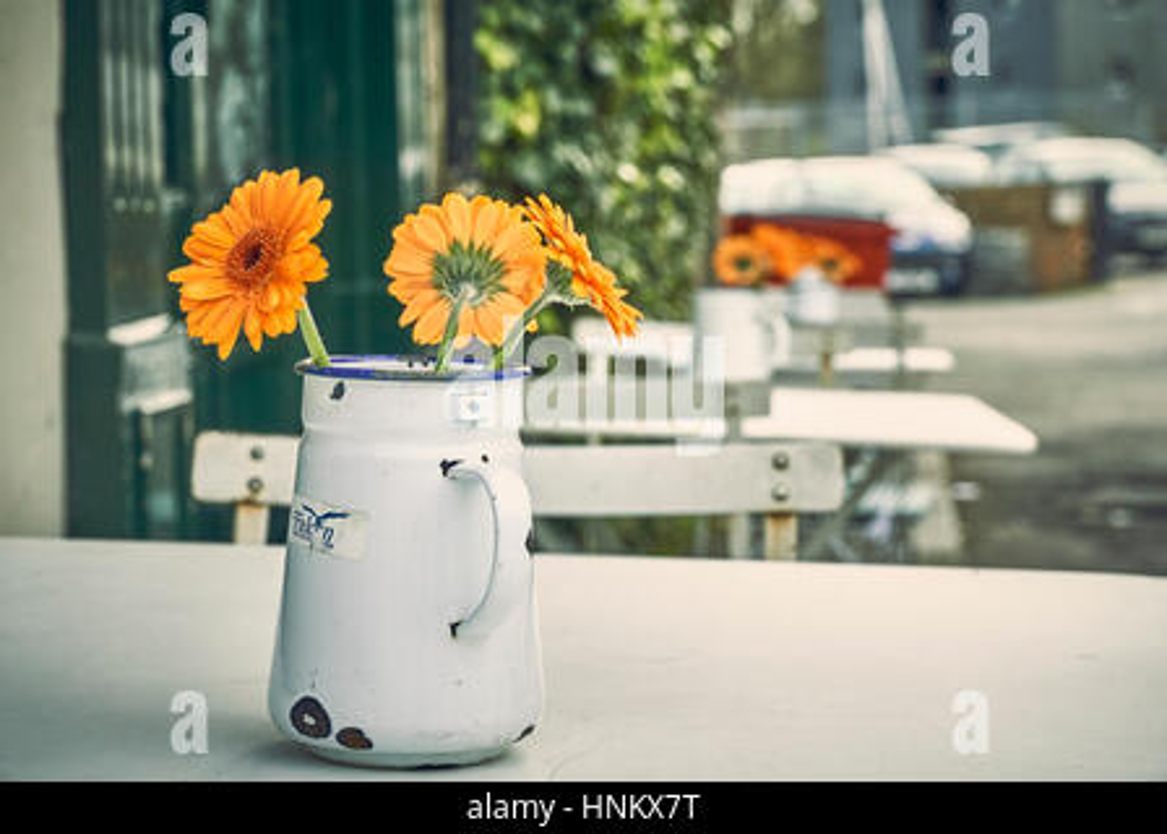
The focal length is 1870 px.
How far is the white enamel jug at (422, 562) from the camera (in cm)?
108.5
